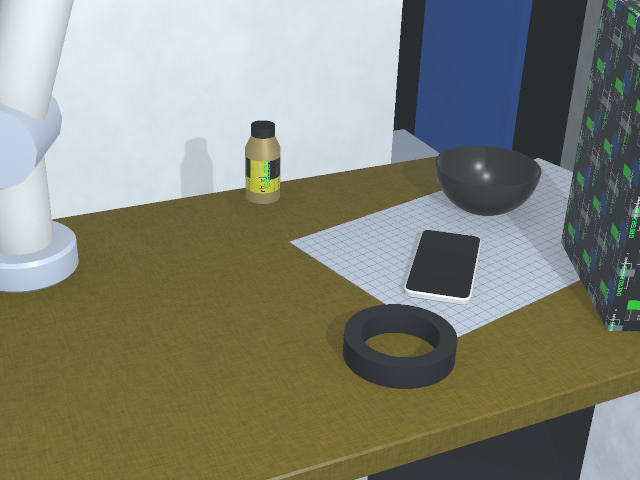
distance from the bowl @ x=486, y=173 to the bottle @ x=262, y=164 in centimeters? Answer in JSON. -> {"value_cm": 30.1}
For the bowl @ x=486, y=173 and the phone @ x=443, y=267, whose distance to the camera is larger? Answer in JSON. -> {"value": "bowl"}
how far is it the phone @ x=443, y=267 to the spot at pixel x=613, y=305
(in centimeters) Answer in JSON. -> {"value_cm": 19.1}
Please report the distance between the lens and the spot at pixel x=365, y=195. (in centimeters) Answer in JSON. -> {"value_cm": 121.8}
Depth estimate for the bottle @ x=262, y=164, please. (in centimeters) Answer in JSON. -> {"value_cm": 116.0}
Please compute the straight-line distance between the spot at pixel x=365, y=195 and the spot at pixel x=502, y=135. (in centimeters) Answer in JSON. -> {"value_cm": 179.3}
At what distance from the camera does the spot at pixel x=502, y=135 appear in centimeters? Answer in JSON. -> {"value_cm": 291.6}
